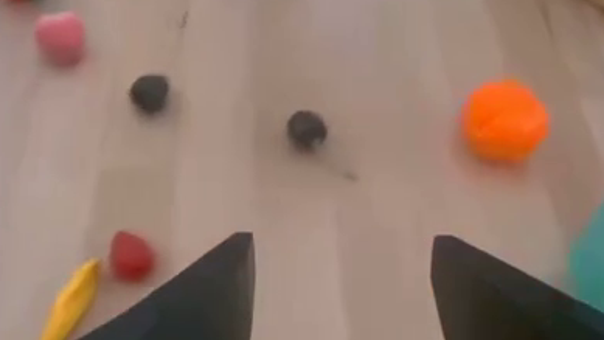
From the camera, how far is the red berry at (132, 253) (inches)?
Approximately 10.2 in.
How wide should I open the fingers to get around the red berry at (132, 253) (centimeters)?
2.3 cm, roughly.
